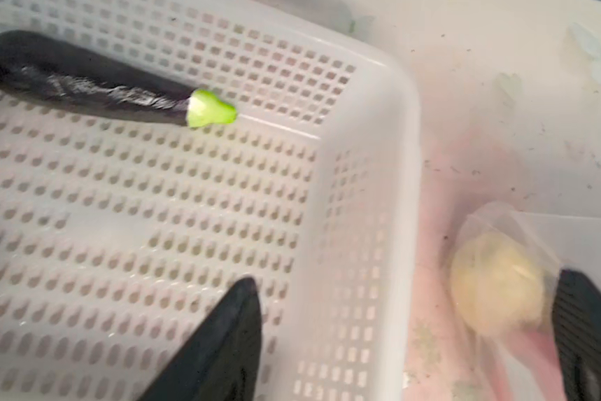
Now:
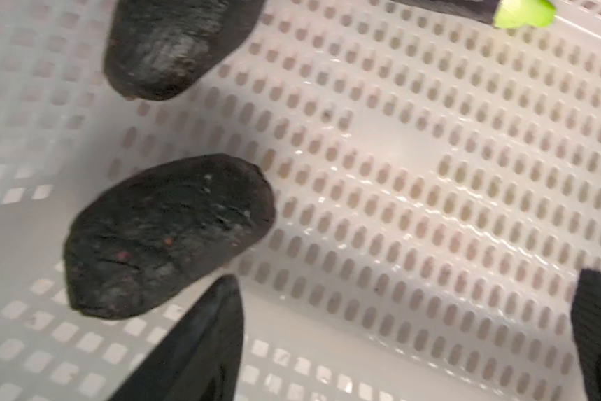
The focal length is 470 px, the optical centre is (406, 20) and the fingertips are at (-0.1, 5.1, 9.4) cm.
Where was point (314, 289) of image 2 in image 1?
[26, 375]
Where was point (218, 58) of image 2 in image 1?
out of view
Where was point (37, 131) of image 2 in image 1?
out of view
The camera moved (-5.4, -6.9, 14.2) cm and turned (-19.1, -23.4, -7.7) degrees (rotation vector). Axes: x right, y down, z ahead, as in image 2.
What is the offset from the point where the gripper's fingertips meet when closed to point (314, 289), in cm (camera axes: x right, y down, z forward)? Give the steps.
Same point in image 1: (26, 375)
Lens distortion: small
Corrected for the turn = (26, 375) rotated by (19.1, 23.4, 7.7) degrees = (283, 106)
Shift in y = 106 - 289 = -183 px
Pixels from centre = 106 - 20 = 86 px
Depth = (focal length * move down - pixels from centre * move ahead) / shift = (470 * (-6.9) - 86 * 14.2) / (-183) = (-3243 - 1221.2) / (-183) = -4464.2 / (-183) = 24.4 cm
Right of the camera: about -4.7 cm
Down from the camera: about 12.9 cm
From the fingertips = (right, down, depth) - fingertips = (-4.7, 12.9, 24.4) - (-0.1, 5.1, 9.4) = (-4.6, 7.8, 15.0) cm
If I closed now, would that point be between the fingertips? no
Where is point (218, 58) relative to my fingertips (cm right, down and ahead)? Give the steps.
Same point in image 1: out of view, so can't triangulate
Estimated depth: about 20.9 cm
Right of the camera: about -8.3 cm
Down from the camera: about 1.5 cm
From the fingertips = (right, down, depth) - fingertips = (-8.3, 1.5, 20.9) - (-0.1, 5.1, 9.4) = (-8.2, -3.6, 11.5) cm
If I closed now, would that point be between the fingertips? no
